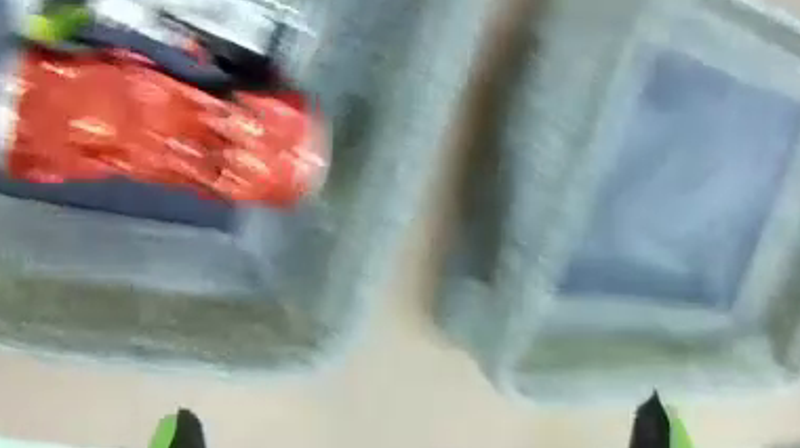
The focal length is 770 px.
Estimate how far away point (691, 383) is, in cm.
42.2
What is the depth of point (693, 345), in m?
0.477
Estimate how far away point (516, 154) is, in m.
0.344
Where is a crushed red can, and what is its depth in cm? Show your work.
Position in the image: (97, 116)
Opposite edges: (148, 181), (160, 70)
Apparent size = sqrt((160 - 148)**2 + (181 - 70)**2) = 112 px
Physical size ~ 4.3 cm
Depth = focal length * physical size / apparent size = 770 * 4.3 / 112 = 29.6 cm
